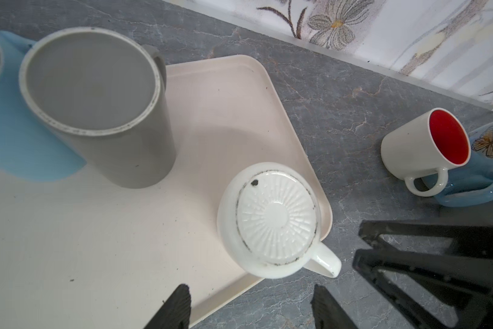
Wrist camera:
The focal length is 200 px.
**Suppose the lens is sharp at the distance of the blue handle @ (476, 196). Is the grey mug @ (93, 81) blurry from being in front of the focus or behind the focus?**
in front of the focus

**From the camera's view, which side of the grey mug @ (93, 81) faces away from the blue handle, left or right, so a sideways reach there won't hit the blue handle?**
left

**Suppose a robot drags the grey mug @ (93, 81) a little to the left. Relative to the image, is that away from the centre or toward the centre?**
away from the centre

**Which of the grey mug @ (93, 81) or the blue handle survives longer if the picture is cropped upward from its bottom?**
the grey mug

